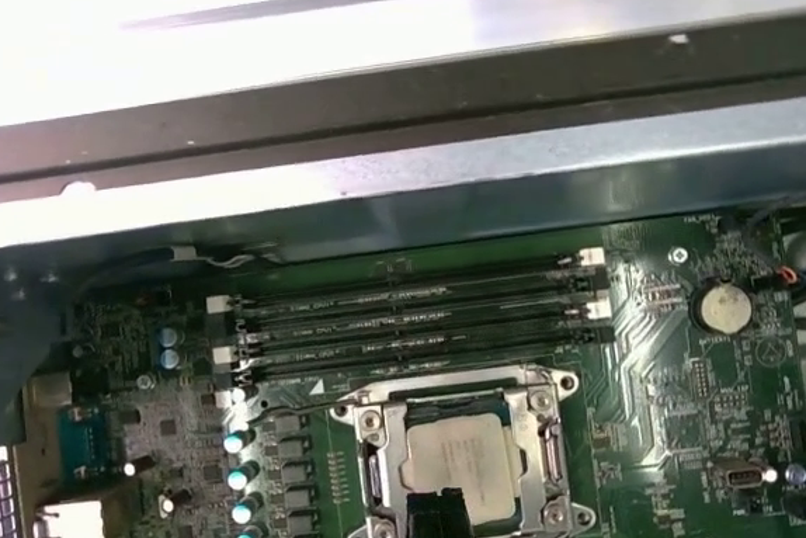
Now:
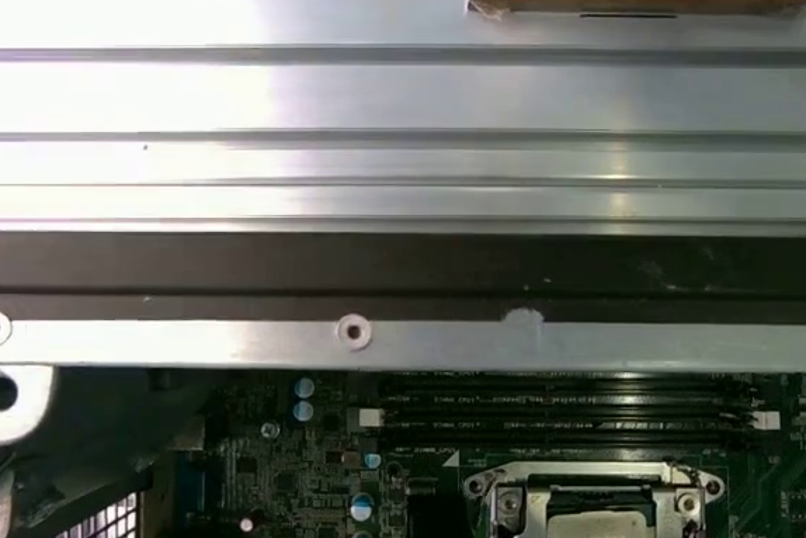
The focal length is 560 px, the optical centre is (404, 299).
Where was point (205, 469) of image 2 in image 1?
[90, 425]
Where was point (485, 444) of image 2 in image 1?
[345, 369]
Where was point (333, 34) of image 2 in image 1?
[170, 2]
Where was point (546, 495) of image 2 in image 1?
[403, 408]
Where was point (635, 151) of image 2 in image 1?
hidden
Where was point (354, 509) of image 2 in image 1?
[227, 442]
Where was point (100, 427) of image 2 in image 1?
out of view
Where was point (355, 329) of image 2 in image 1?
moved
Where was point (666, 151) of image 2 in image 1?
hidden
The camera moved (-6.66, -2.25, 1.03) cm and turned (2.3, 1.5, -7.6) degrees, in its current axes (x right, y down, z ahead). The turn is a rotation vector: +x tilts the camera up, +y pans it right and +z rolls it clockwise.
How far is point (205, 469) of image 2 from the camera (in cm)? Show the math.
Match in image 1: (90, 425)
Lens distortion: small
With the camera's turn undone = (90, 425) rotated by (-2.3, -1.5, 7.6) degrees = (52, 406)
Disparity in x = 52 − 205 = -153 px
Pixels from centre = 52 − 404 = -352 px
Depth = (focal length × move right − pixels from centre × move ahead) ÷ disparity = (560 × (-6.66) − (-352) × 1.03) ÷ (-153) = (-3729.6 − (-362.56)) ÷ (-153) = -3367.04 ÷ (-153) = 22.0 cm
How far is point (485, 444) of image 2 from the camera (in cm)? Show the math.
Match in image 1: (345, 369)
Lens distortion: small
With the camera's turn undone = (345, 369) rotated by (-2.3, -1.5, 7.6) degrees = (319, 383)
Disparity in x = 319 − 485 = -166 px
Pixels from centre = 319 − 404 = -85 px
Depth = (focal length × move right − pixels from centre × move ahead) ÷ disparity = (560 × (-6.66) − (-85) × 1.03) ÷ (-166) = (-3729.6 − (-87.55)) ÷ (-166) = -3642.05 ÷ (-166) = 21.9 cm
